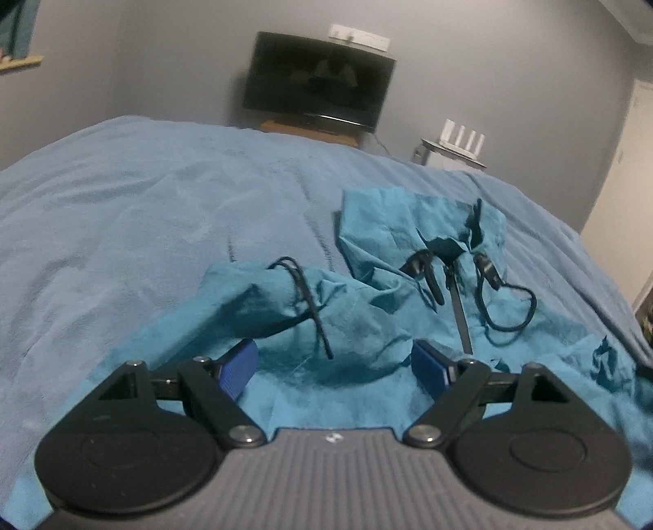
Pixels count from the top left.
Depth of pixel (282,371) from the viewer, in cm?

The camera is 23.8 cm from pixel (282,371).

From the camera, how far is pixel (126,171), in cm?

About 47.3 cm.

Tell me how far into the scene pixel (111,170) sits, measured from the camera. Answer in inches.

Close to 18.3 in.

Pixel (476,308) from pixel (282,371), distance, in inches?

They're about 11.5 in apart.

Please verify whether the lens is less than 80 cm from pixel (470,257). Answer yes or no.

yes

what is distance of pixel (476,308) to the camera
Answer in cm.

I'd say 39.7 cm.

